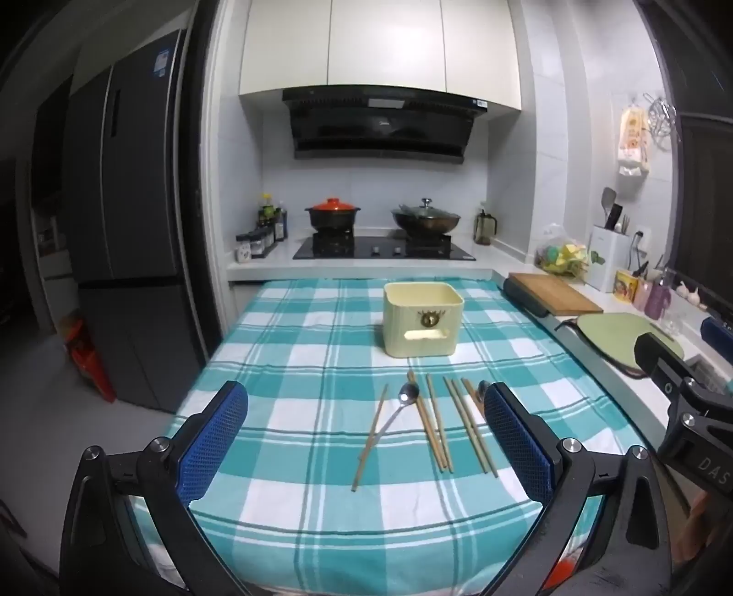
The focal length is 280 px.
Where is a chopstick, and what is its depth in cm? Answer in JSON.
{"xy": [362, 456], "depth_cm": 36.4}
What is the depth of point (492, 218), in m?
1.35
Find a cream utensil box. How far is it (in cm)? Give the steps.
Position in the image: (423, 313)
Edges: (383, 319), (461, 319)
Span in pixels = 461 − 383 = 78 px
True span ≈ 16.5 cm
Distance from the camera = focal length × true span ÷ span in pixels = 280 × 16.5 ÷ 78 = 59.2 cm
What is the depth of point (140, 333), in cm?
100.7
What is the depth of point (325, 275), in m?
1.01
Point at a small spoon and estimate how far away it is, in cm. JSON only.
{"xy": [408, 394], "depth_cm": 47.4}
